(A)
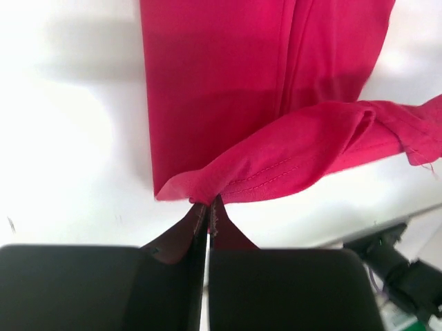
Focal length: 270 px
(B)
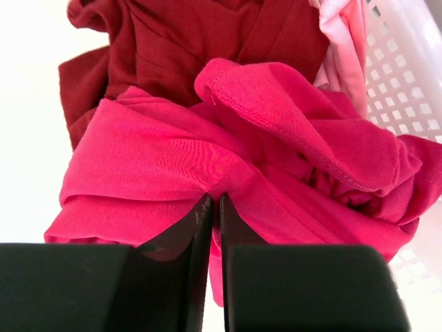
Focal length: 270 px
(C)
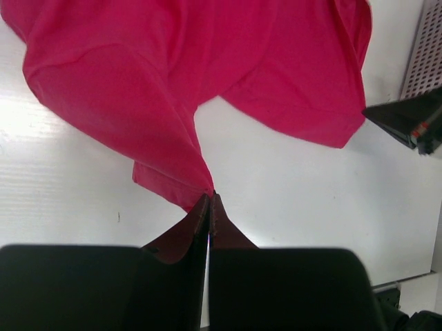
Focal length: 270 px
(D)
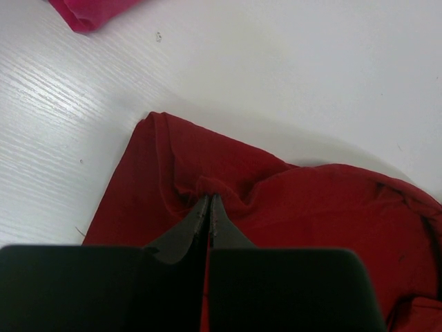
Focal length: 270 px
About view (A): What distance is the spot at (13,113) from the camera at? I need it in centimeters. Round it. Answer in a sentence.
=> The depth is 16cm.
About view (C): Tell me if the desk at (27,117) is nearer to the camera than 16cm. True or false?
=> False.
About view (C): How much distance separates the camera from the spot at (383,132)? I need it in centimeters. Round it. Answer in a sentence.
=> It's about 55cm away.
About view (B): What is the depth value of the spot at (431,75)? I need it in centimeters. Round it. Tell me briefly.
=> 17cm from the camera.
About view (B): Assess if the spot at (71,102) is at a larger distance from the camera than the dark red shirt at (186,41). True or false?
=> True.
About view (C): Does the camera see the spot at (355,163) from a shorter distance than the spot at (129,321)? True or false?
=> False.
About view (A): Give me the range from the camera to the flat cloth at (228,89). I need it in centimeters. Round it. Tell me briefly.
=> Roughly 21cm from the viewpoint.
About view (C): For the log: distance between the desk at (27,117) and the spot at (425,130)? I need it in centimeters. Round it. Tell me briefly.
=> Looks like 45cm.
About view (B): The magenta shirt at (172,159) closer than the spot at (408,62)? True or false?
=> True.
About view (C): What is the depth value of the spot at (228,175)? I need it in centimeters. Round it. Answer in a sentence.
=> That's 39cm.
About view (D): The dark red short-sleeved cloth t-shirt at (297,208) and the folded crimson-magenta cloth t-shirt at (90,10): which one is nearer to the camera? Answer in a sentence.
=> The folded crimson-magenta cloth t-shirt is nearer the lens.
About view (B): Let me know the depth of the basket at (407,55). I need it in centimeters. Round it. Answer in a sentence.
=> I'd say 17cm.
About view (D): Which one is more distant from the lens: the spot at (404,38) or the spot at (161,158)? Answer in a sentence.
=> That's the spot at (404,38).
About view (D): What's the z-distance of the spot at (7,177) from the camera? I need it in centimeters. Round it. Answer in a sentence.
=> The spot at (7,177) sits about 19cm away.
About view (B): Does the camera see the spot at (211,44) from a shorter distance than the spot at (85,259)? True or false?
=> False.
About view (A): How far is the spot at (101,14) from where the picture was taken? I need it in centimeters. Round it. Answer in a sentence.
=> Its depth is about 15cm.
